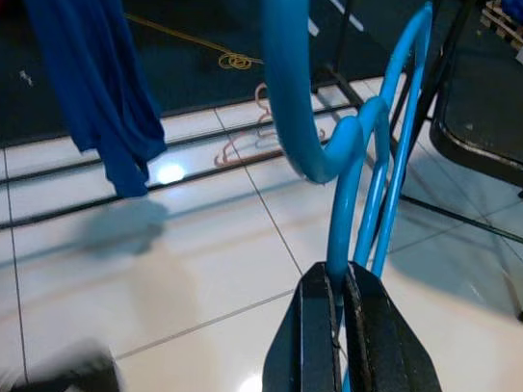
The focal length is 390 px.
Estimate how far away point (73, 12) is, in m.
0.49
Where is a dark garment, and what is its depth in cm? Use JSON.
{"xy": [110, 109], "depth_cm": 60.2}
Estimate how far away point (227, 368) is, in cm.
75.5
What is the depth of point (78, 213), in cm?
90.4
